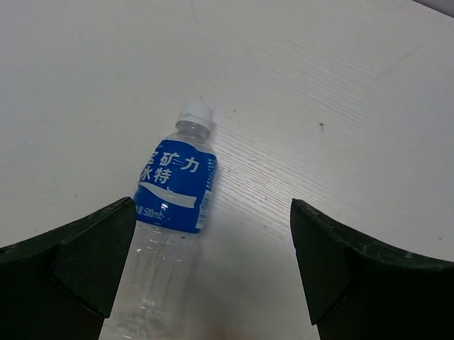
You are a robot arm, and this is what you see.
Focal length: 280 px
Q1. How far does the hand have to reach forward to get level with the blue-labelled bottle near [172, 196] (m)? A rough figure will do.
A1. ~0.04m.

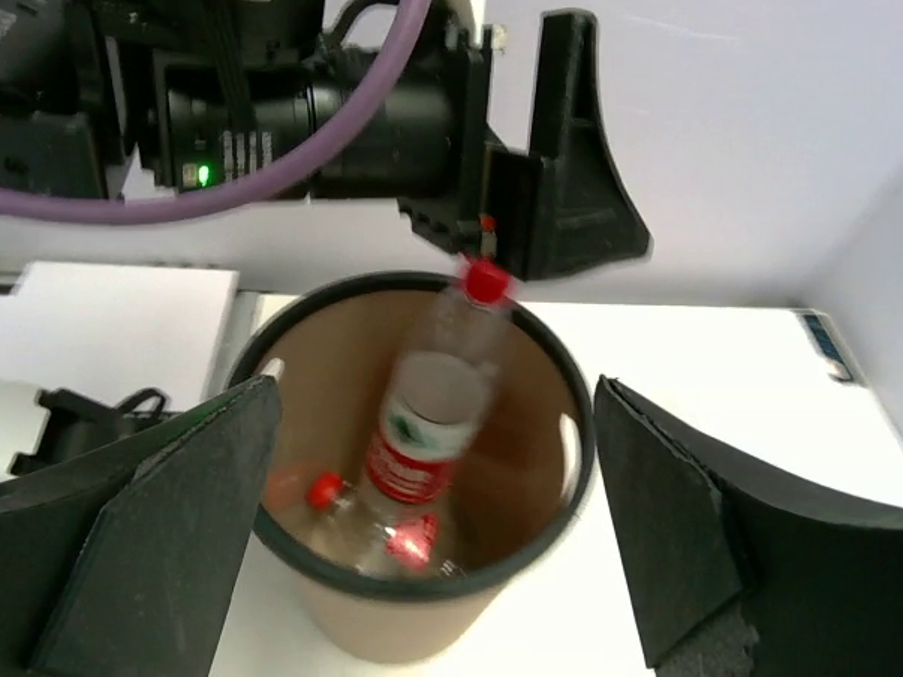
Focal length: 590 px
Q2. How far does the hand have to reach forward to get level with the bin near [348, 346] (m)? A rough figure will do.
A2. ~0.13m.

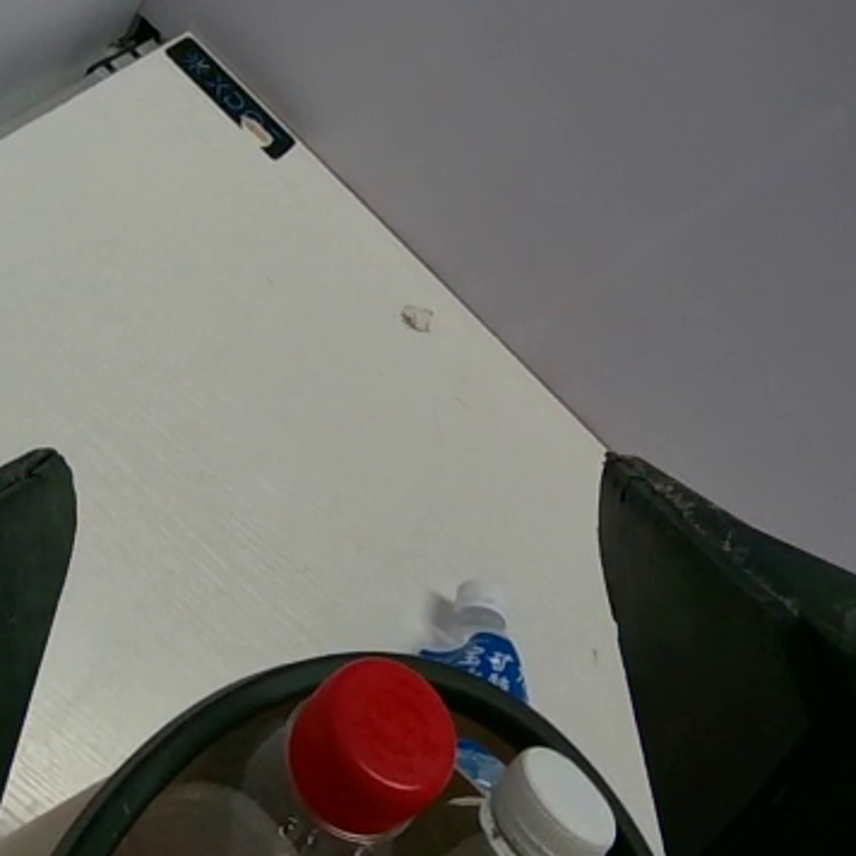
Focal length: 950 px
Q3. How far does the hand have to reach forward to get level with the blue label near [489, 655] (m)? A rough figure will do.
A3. ~0.12m.

